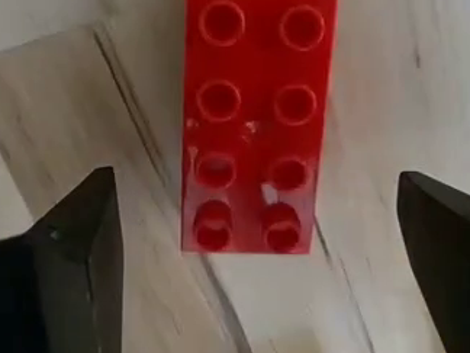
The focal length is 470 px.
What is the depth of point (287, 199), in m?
0.108
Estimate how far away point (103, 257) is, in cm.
7.9
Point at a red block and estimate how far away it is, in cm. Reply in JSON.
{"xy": [258, 26], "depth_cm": 9.7}
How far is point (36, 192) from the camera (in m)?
0.128
